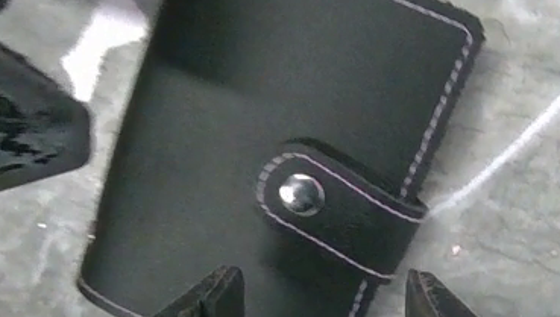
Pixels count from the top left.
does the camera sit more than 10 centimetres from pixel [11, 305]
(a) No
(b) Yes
b
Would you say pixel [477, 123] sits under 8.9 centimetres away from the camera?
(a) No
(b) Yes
a
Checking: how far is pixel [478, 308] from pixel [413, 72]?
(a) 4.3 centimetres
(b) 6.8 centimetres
b
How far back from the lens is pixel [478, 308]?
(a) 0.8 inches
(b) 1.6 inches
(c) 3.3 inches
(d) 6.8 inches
d
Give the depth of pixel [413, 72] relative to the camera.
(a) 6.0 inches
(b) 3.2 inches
a
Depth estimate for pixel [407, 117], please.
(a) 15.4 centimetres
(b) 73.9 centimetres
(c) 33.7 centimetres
a
